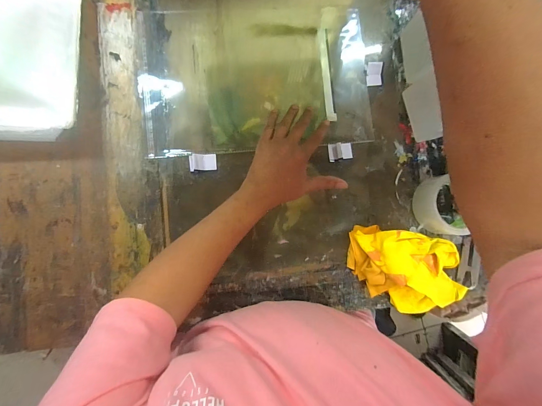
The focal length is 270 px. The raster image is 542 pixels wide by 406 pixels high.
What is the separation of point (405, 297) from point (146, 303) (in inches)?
15.17

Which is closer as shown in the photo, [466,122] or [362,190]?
[466,122]

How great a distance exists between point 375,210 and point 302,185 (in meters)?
0.147

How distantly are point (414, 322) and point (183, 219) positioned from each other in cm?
130.0

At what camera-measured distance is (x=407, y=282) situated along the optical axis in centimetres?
41.4

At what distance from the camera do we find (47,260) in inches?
16.37

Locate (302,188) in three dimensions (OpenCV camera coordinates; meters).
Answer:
(0.048, -0.022, 0.422)

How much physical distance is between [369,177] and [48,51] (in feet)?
1.738

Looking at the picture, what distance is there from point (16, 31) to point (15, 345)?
45.7 centimetres

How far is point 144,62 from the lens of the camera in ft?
1.475

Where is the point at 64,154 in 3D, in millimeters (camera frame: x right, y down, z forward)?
(-329, -78, 433)

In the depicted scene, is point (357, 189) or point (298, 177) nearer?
point (298, 177)

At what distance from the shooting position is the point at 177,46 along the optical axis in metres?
0.458

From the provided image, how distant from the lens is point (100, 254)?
42.4cm

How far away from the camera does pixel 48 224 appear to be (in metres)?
0.420

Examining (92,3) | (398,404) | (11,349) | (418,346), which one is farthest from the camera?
(418,346)

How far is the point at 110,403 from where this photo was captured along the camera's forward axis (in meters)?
0.219

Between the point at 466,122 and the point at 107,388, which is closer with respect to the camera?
the point at 466,122

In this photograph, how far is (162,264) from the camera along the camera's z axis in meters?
0.331

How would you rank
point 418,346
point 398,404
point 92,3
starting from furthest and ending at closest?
1. point 418,346
2. point 92,3
3. point 398,404

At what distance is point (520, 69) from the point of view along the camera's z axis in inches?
5.92

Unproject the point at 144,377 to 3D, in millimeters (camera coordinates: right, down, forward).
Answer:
(-120, 166, 258)

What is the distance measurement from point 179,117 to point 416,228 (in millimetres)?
442
